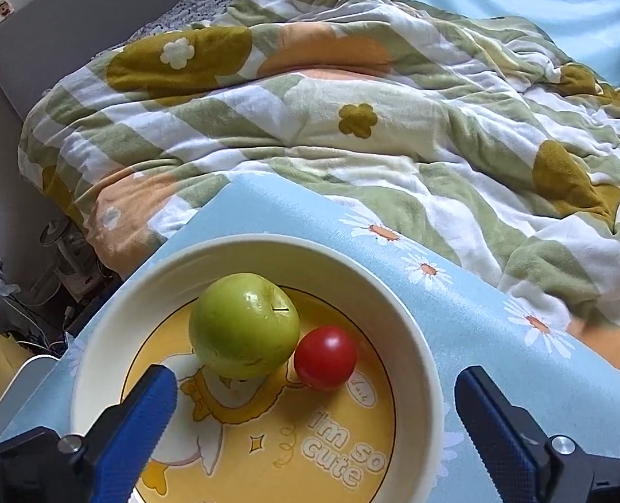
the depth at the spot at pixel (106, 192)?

598 mm.

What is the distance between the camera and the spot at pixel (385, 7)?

596 mm.

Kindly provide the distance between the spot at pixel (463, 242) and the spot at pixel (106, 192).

622 mm.

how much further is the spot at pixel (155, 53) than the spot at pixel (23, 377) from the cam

465 mm.

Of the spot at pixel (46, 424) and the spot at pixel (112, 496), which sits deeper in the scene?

The spot at pixel (46, 424).

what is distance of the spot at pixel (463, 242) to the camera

400 mm.

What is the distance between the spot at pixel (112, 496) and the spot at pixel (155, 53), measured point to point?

814 mm.

